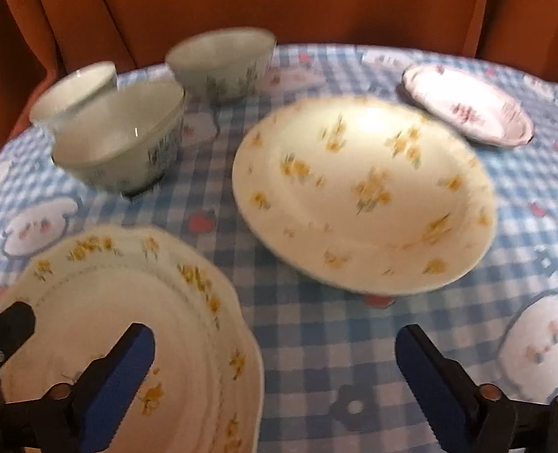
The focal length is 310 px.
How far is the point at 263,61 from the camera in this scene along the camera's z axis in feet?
0.94

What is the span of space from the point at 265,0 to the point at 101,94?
276 millimetres

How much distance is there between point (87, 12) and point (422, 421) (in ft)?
2.00

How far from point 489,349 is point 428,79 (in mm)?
330

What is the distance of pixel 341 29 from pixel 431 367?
49.2cm

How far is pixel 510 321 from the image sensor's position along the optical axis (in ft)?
0.56

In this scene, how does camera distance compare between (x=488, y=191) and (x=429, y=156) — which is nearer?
(x=488, y=191)

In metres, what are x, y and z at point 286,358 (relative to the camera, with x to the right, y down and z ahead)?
(0.005, 0.079, 0.172)

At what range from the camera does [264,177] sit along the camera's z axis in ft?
0.70

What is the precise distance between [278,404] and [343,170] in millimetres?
188

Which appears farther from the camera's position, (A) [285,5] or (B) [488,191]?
(A) [285,5]

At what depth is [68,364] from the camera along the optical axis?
0.521ft

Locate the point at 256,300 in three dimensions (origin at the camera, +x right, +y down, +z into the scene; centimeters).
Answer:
(-1.5, 4.8, 19.6)

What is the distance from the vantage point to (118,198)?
0.26 meters

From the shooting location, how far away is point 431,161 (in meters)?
0.24

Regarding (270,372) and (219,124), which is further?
(219,124)

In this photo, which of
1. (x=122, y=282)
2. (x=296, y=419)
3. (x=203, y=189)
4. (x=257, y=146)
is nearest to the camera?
(x=296, y=419)

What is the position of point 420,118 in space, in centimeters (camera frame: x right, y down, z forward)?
(13.5, -10.4, 25.7)

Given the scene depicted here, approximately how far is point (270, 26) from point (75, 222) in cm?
39.3

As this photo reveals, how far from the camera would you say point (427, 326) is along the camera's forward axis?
0.581 feet

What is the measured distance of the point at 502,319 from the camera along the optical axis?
0.17 meters

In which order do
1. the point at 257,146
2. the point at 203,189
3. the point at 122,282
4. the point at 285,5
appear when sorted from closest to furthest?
the point at 122,282, the point at 257,146, the point at 203,189, the point at 285,5

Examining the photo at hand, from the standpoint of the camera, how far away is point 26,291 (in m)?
0.17
